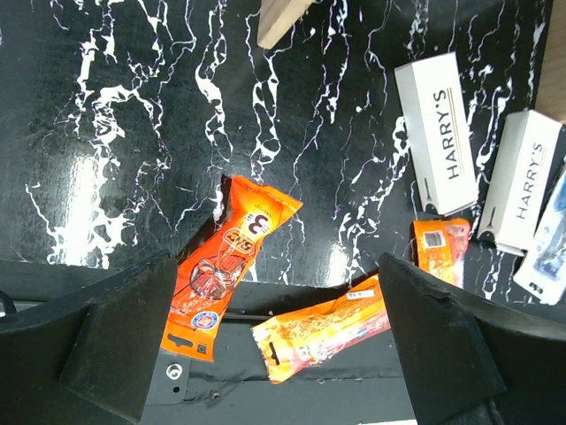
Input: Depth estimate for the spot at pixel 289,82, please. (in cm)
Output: 34.1cm
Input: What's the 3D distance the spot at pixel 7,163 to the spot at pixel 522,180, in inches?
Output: 20.8in
